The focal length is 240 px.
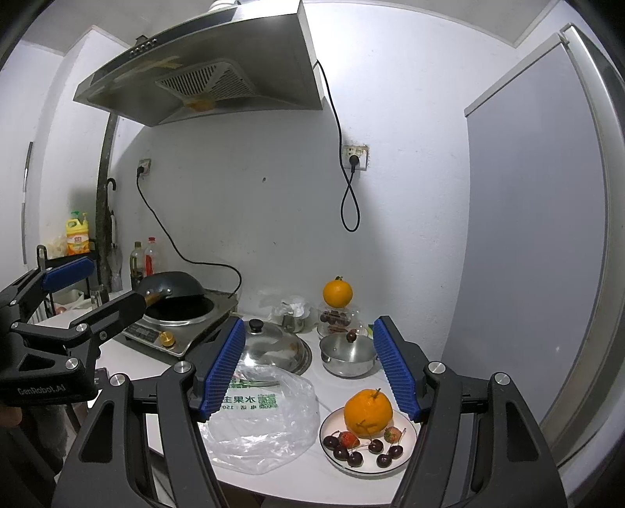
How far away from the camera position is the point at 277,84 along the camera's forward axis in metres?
0.659

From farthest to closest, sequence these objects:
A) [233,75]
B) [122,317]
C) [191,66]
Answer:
[233,75] > [191,66] > [122,317]

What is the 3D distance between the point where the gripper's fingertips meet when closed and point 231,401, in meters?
0.462

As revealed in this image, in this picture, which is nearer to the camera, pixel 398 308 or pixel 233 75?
pixel 233 75

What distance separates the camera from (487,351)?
0.420 m

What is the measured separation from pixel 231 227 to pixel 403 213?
0.654 meters

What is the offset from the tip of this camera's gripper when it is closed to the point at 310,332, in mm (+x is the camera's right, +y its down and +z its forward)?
(5, 238, 710)

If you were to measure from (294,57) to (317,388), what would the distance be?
0.843 meters

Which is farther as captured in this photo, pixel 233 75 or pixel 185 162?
pixel 185 162

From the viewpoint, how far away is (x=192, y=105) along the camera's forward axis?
0.684 m

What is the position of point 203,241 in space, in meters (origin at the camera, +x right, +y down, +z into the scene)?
(-0.440, -0.062, 0.941)

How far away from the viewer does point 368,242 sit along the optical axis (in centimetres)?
84.8

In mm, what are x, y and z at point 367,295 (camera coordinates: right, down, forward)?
(218, 145, 874)

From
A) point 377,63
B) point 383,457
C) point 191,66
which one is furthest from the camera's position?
point 377,63

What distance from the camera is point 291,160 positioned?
847 mm

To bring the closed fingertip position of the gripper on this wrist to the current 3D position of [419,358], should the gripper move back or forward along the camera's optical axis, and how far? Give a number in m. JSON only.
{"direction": "back", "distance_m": 0.044}

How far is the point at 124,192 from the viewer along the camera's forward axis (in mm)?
981

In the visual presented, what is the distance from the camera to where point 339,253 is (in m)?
0.868

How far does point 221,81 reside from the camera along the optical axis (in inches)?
24.70

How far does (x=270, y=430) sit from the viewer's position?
1.247ft

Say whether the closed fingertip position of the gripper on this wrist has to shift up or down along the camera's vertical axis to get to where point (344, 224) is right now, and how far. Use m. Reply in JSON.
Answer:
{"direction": "up", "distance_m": 0.149}

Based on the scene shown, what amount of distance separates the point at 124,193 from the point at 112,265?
393 millimetres

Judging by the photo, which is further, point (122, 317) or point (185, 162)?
point (185, 162)

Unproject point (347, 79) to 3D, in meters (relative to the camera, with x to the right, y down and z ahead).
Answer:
(0.156, -0.704, 0.767)

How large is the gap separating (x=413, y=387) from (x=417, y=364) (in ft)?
0.040

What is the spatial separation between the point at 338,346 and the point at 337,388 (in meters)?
0.125

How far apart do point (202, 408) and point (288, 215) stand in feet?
2.748
